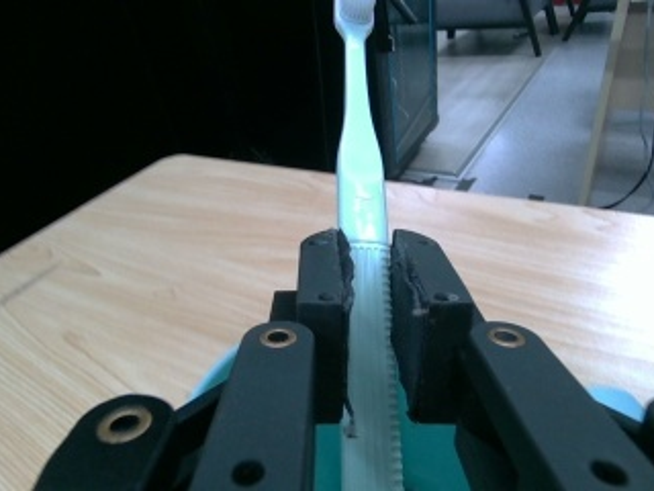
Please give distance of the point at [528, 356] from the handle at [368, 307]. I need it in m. 0.040 m
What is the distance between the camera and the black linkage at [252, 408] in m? 0.056 m
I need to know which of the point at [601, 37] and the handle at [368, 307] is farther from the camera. the point at [601, 37]
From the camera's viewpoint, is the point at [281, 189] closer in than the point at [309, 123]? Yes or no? yes
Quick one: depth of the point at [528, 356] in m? 0.066 m
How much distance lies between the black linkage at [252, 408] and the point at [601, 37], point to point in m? 3.569 m
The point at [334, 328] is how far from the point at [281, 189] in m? 0.348 m
